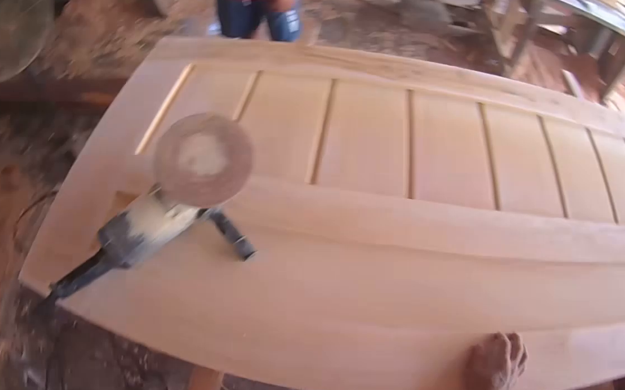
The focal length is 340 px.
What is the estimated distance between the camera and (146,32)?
2.397m

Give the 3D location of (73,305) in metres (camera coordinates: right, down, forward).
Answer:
(-0.494, 0.251, 0.565)

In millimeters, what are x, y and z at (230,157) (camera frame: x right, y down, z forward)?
(-139, -62, 569)

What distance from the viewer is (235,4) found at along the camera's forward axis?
53.19 inches

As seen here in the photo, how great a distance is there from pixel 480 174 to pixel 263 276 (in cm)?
54.8

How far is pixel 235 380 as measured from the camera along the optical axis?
1.242 metres

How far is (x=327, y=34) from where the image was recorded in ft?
8.400

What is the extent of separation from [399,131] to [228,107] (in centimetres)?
44.2

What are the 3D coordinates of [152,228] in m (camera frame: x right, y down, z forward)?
(-0.285, 0.066, 0.570)

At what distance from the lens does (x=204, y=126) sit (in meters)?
0.585

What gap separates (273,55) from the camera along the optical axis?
3.134 ft

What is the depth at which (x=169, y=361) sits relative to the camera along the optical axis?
1.276 metres

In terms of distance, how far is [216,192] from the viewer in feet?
1.827

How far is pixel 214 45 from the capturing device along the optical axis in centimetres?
95.1
